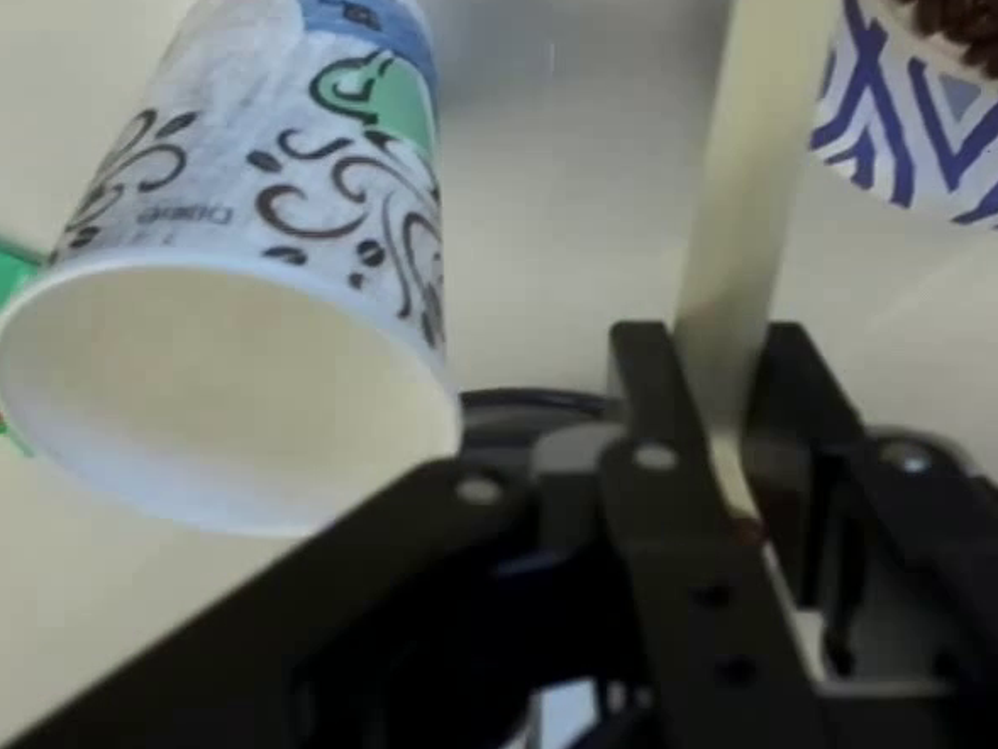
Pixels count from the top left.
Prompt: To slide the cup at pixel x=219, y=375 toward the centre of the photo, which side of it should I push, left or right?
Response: left

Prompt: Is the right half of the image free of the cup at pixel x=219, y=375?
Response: yes

